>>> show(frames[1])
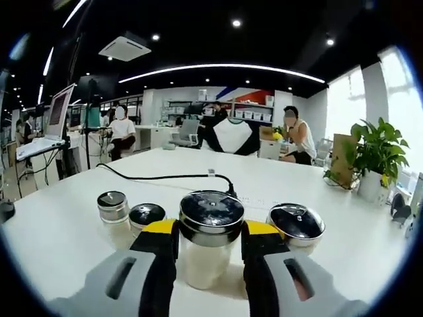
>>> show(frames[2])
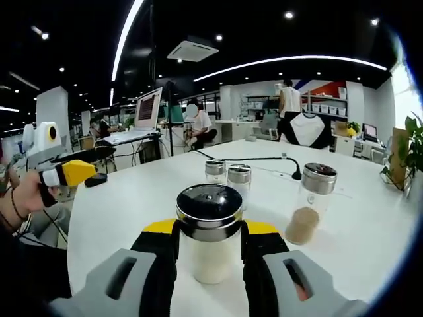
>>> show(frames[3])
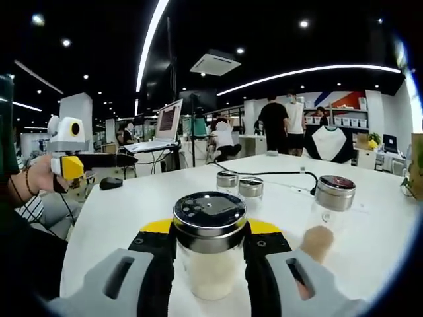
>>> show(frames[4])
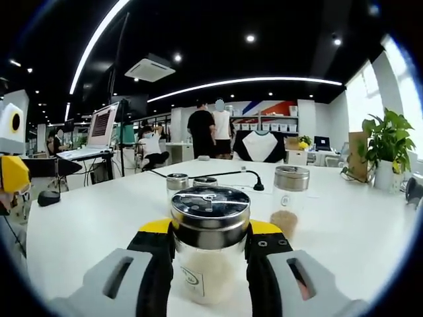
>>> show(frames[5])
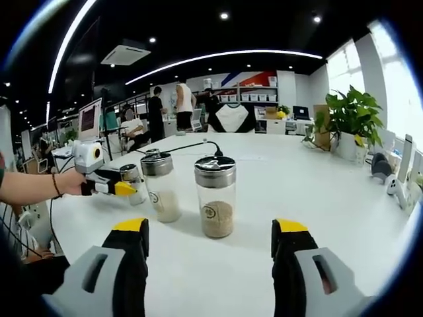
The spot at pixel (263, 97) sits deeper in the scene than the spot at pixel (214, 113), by 2834 mm.
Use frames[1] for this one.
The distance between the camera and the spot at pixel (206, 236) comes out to 87 mm.
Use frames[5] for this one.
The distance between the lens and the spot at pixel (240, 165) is 468 mm.
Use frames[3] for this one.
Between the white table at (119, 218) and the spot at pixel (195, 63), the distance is 3314 mm.
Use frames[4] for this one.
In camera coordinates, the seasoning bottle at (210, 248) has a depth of 72 mm.
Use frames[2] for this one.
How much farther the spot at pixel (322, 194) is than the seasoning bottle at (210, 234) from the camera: 41 mm.
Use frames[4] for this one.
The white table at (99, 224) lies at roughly 188 mm from the camera.
